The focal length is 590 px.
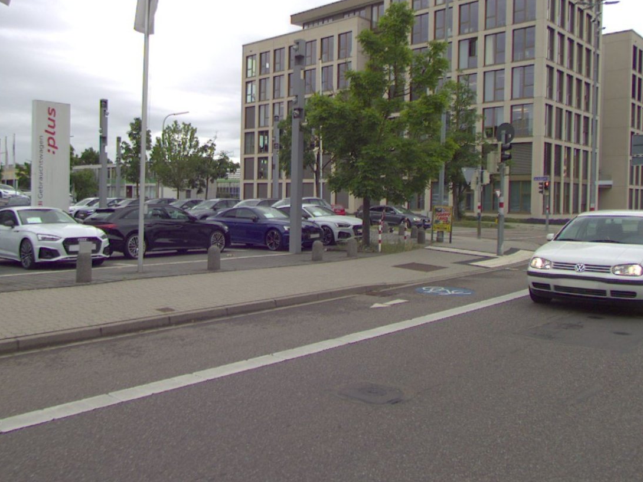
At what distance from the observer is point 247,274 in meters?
11.2

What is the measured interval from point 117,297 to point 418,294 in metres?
5.02

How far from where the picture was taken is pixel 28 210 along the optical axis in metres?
12.9

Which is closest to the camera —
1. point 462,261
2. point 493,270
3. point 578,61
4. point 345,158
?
point 493,270

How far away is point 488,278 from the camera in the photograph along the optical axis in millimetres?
12714

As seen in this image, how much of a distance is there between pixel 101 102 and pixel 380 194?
1343 centimetres

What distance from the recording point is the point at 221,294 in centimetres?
892

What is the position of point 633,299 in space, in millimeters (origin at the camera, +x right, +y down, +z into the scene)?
(4093, 742, 8786)

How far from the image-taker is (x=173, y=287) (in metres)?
9.26

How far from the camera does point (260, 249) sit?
60.5 feet

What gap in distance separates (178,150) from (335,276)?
102ft

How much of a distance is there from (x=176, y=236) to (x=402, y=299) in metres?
8.05

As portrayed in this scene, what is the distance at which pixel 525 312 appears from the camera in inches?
352

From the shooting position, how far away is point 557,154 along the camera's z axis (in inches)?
2386

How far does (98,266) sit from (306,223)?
7.26 meters

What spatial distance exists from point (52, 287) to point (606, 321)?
7.84 metres

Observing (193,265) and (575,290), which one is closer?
(575,290)

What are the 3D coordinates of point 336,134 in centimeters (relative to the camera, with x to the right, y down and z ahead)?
(42, -301, 1734)

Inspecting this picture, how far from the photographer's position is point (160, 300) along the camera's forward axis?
8227 mm

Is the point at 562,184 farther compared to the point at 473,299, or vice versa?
the point at 562,184

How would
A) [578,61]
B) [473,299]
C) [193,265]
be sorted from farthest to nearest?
[578,61], [193,265], [473,299]

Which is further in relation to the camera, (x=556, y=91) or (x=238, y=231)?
(x=556, y=91)

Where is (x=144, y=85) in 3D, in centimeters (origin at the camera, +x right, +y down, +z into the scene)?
(-341, -290, 1083)
